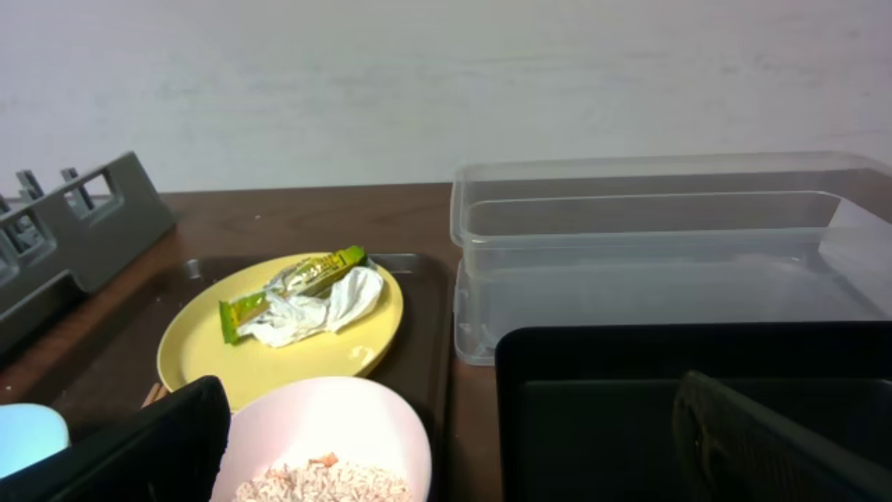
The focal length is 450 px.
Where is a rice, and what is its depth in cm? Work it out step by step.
Pixel: (326, 481)
Edge pixels: (257, 477), (400, 477)
Size in pixels = 400 - 257 = 143 px
Real size ≈ 8.0 cm
Depth = focal length * real size / size in pixels = 450 * 8.0 / 143 = 25.2 cm
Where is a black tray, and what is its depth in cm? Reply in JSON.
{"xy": [587, 377], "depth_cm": 30.6}
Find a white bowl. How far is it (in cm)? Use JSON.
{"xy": [339, 416], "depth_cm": 26.6}
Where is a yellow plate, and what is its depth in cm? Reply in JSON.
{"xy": [252, 367], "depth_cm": 33.6}
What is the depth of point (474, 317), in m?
0.33
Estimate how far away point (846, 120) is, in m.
0.54
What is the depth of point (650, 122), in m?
0.56
